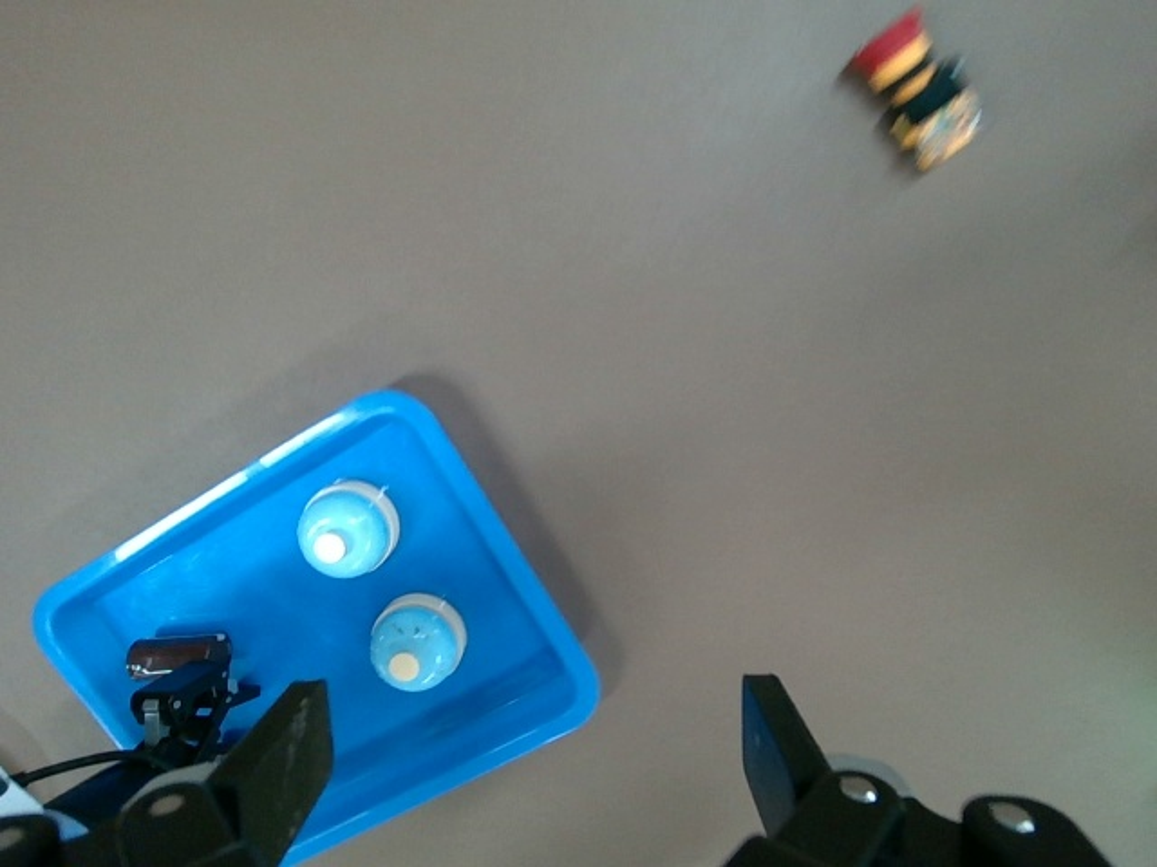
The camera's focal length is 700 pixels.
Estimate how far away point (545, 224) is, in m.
0.43
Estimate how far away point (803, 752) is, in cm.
11.6
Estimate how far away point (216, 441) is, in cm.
47.4
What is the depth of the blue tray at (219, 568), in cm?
48.0
